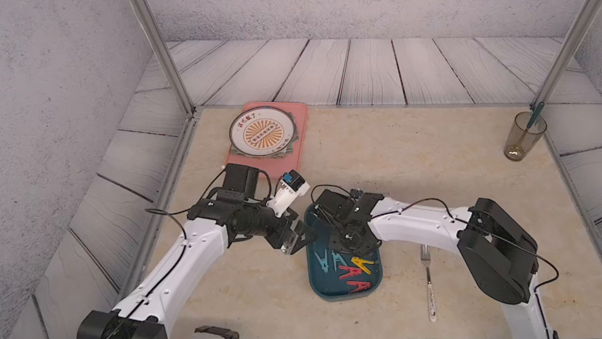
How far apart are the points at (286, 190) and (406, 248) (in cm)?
36.9
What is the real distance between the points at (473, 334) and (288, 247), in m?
0.449
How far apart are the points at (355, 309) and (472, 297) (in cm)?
27.0
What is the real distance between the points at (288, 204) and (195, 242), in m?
0.229
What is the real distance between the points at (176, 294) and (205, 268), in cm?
7.4
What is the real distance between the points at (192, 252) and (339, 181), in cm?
57.0
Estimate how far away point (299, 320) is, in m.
0.819
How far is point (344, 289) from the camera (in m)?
0.853
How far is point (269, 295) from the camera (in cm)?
85.1
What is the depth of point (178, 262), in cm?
49.5
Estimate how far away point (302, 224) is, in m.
0.721
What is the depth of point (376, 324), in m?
0.812
